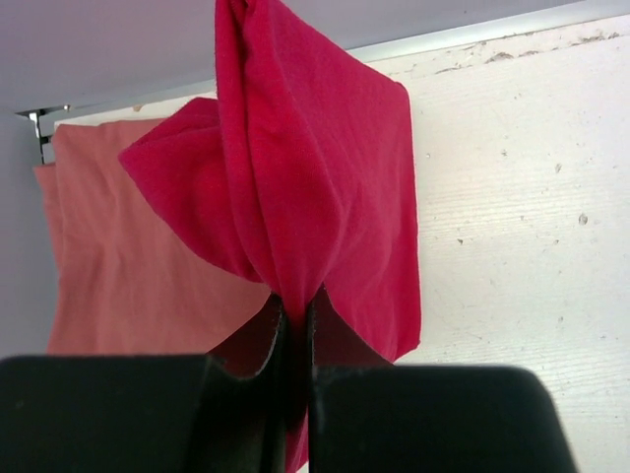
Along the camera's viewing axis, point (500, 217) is 12 inches out.
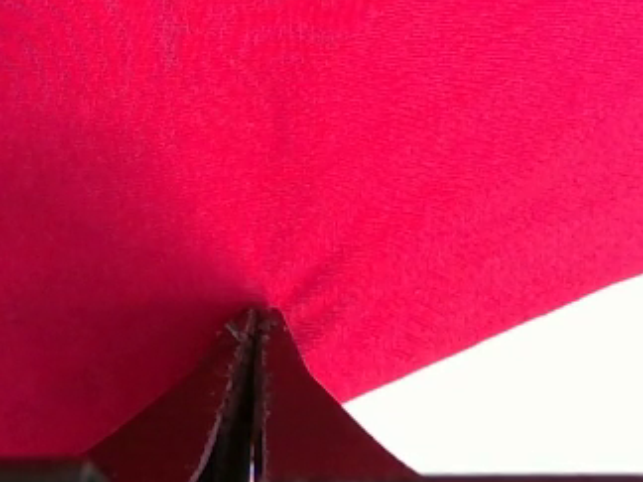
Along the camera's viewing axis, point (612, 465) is 10 inches out.
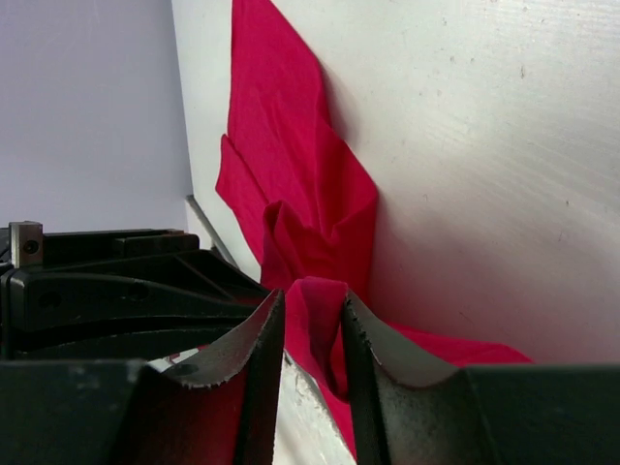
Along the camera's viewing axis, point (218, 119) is 23 inches out.
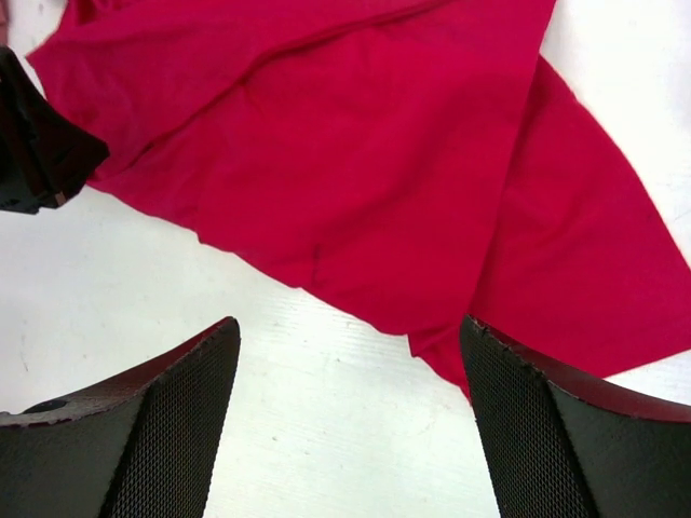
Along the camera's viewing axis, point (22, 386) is 19 inches out.
